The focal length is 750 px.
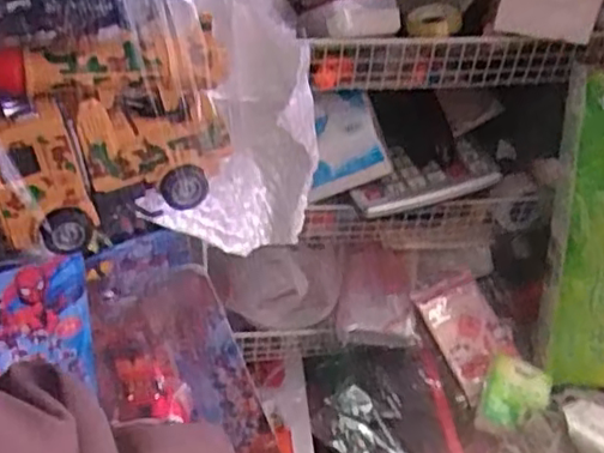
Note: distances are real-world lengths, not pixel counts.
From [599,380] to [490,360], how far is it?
9.4cm

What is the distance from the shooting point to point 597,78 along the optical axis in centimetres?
59.3

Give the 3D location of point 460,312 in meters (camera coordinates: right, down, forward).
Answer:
(0.149, 0.081, 0.704)

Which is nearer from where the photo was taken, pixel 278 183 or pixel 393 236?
pixel 278 183

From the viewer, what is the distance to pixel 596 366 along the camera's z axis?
25.73 inches

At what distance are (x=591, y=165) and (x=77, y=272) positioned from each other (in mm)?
410

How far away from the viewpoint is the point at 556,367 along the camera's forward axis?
2.168 ft

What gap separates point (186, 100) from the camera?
46.4 centimetres

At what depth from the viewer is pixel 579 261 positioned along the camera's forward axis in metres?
0.640

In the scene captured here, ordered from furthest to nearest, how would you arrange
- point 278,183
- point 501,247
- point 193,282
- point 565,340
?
point 501,247 > point 565,340 > point 278,183 > point 193,282

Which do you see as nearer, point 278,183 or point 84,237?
point 84,237

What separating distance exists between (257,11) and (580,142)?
0.282 m

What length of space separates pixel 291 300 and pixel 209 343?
0.574 feet

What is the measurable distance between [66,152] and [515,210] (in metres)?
0.446

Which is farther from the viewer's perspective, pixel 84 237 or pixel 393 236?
pixel 393 236

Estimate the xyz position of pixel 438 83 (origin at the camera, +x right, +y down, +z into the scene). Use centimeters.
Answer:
(11.3, -11.9, 62.6)

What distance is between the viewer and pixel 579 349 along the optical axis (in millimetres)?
653

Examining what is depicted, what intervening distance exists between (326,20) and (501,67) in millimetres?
157

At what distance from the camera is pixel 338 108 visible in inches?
24.59

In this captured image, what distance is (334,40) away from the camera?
0.582 metres

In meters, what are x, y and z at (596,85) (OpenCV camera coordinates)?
(0.231, -0.111, 0.595)

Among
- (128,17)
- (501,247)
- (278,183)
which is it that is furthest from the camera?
(501,247)

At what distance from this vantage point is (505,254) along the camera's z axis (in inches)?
29.06
